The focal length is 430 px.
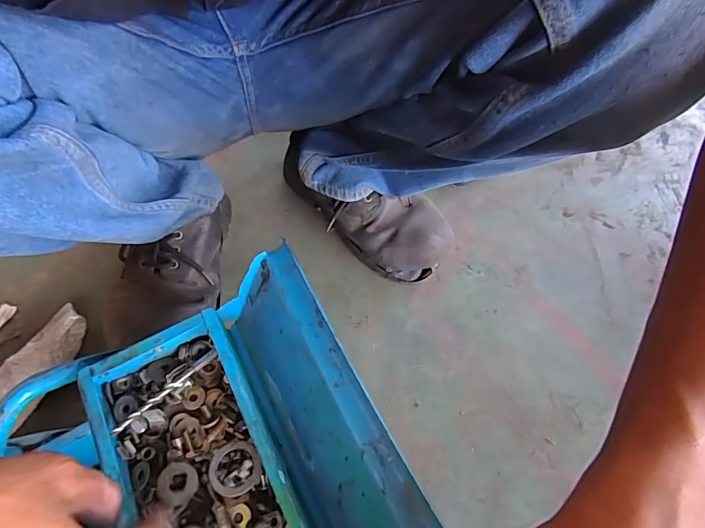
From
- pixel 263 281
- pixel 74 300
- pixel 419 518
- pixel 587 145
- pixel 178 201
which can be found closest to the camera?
pixel 419 518

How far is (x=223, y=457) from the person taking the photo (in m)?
0.300

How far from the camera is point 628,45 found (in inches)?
8.17

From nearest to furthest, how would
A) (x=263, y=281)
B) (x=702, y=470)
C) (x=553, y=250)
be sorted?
(x=702, y=470)
(x=263, y=281)
(x=553, y=250)

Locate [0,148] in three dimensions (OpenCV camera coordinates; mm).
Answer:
(-151, -50, 184)

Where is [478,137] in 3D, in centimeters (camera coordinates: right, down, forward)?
(8.3, -8.3, 28.6)

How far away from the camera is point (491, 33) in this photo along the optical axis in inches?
9.18

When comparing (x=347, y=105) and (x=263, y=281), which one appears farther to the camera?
(x=347, y=105)

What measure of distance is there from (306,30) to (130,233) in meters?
0.213

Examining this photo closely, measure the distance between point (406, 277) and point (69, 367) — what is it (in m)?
0.356

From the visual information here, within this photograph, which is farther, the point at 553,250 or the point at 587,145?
the point at 553,250

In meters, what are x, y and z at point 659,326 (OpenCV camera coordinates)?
(0.138, 0.028, 0.196)

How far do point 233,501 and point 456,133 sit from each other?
0.947ft

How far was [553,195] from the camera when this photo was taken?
640 mm

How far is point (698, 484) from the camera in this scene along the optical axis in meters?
0.160

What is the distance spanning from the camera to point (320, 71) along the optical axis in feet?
1.209

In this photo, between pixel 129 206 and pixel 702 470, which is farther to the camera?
pixel 129 206

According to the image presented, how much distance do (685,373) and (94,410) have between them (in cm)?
32.0

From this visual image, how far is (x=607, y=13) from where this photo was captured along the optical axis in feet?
0.681

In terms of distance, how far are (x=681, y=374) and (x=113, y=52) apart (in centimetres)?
34.5

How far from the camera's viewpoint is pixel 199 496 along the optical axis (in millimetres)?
288

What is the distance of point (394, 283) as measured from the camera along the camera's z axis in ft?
1.782

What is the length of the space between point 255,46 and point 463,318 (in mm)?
372
